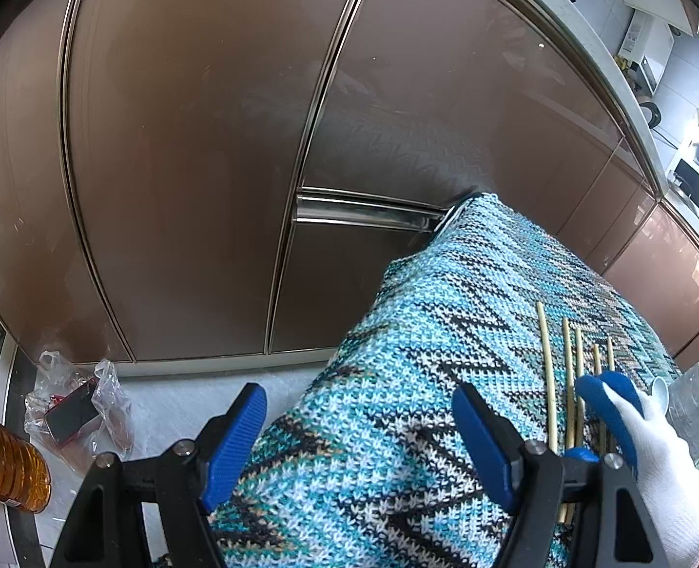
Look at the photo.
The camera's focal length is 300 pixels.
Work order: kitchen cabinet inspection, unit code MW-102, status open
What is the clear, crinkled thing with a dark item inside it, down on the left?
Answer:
It is a transparent plastic bag.
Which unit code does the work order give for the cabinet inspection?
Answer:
The work order gives the unit code MW-102.
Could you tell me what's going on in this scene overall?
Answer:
The view looks past two dark gripper fingers with blue pads at a surface covered by a blue, black and white zigzag knitted cloth, with several thin wooden sticks lying on it. A hand in a white and blue glove reaches in at the right. Glossy brown cabinets stand behind, and a clear plastic bag and an amber container sit at the lower left.
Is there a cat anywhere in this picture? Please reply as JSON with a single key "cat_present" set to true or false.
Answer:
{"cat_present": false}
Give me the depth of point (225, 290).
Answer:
About 384 millimeters from the camera.
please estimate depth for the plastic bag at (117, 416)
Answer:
The depth is 363 millimeters.
